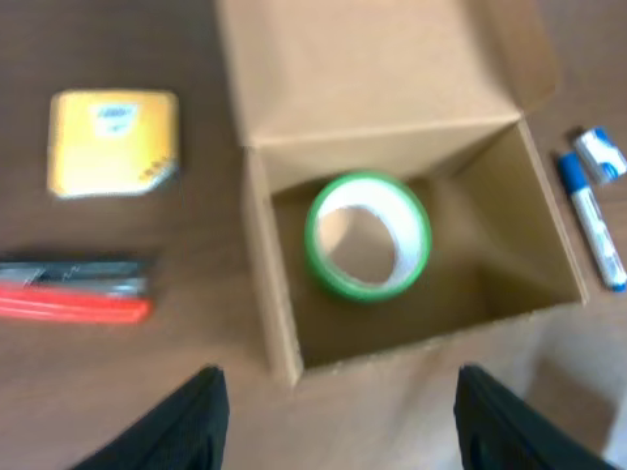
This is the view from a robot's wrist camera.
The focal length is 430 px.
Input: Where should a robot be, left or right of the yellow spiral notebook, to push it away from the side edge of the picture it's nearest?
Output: left
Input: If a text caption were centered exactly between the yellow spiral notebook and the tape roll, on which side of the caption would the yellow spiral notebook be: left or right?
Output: left
